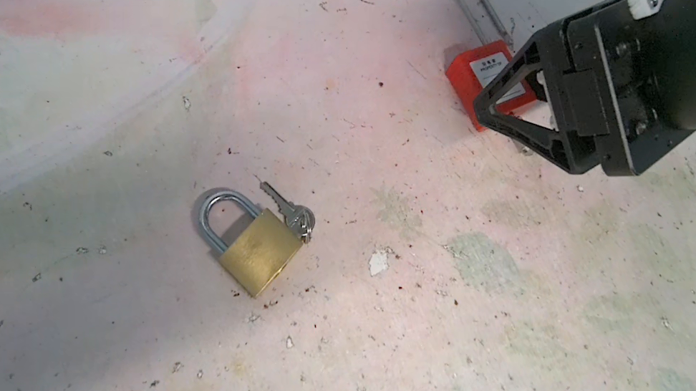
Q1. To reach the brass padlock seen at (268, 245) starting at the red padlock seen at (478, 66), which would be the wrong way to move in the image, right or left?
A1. right

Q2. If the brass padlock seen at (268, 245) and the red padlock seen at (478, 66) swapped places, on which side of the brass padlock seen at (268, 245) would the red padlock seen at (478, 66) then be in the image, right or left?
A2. left

